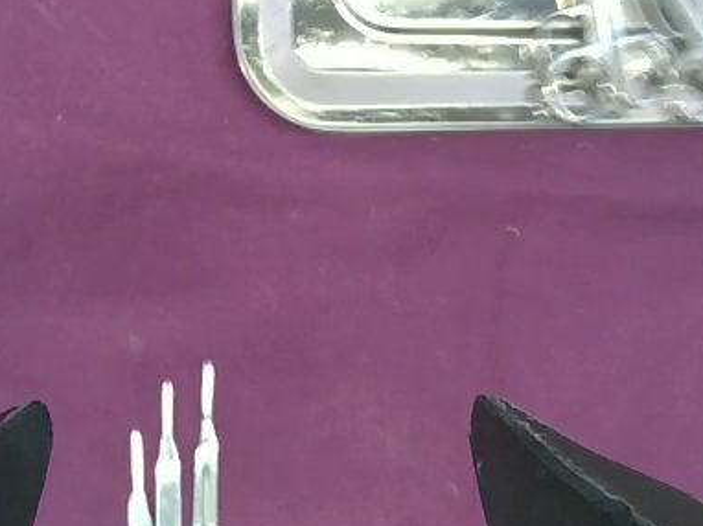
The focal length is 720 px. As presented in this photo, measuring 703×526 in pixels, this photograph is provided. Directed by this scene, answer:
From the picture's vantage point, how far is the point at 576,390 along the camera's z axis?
1.000ft

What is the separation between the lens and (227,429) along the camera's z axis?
0.890 feet

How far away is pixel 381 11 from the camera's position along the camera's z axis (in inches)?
10.58

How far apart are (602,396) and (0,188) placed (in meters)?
0.251

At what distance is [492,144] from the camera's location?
11.20 inches

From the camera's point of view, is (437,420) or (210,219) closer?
(210,219)

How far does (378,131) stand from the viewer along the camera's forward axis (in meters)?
0.271

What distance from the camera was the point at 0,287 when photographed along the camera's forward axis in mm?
247

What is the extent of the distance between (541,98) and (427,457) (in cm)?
14.9

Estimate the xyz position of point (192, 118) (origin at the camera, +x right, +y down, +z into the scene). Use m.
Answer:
(-0.058, -0.052, 0.257)

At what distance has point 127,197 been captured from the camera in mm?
254

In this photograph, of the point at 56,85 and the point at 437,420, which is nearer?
the point at 56,85

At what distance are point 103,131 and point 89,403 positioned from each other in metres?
0.100

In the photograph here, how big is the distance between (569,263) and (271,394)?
0.431 ft

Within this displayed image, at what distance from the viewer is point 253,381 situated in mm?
272

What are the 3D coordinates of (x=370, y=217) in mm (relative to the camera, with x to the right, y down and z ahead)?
(7, -17, 276)

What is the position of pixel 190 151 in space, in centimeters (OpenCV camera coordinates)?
(-5.9, -4.0, 25.8)

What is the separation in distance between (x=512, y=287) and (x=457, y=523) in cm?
10.1

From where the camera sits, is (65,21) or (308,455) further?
(308,455)

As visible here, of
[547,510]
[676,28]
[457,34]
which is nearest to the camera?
[547,510]

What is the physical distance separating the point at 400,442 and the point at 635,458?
10.8 centimetres

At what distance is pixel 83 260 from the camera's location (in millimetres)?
253

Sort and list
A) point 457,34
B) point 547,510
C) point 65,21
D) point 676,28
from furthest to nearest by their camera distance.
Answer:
point 676,28 > point 457,34 > point 65,21 > point 547,510
